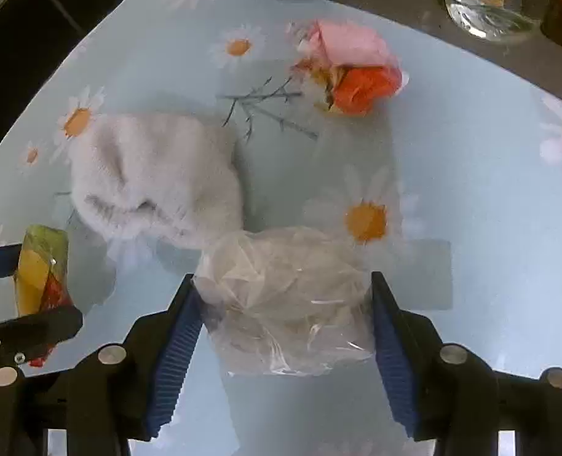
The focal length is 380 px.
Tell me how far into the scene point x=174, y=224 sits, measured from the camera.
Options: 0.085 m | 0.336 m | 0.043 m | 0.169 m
0.169 m
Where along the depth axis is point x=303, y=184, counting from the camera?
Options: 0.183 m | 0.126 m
0.183 m
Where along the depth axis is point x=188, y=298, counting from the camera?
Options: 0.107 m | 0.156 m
0.107 m
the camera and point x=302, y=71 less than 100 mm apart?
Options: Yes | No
No
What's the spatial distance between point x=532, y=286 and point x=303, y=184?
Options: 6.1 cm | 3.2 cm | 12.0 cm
12.0 cm
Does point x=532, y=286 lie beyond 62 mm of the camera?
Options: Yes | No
Yes
